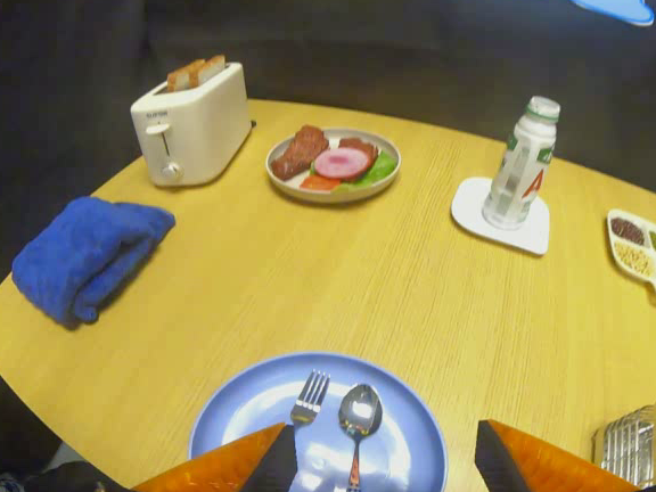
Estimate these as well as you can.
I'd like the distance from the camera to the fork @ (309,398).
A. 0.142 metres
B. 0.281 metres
B

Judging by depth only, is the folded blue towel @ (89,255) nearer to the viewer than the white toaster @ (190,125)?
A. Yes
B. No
A

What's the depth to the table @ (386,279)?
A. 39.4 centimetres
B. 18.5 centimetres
A

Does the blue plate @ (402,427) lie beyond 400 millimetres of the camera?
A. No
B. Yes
A

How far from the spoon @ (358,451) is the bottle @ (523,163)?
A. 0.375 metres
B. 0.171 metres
A

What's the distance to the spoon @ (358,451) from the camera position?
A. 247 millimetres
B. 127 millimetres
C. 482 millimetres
A

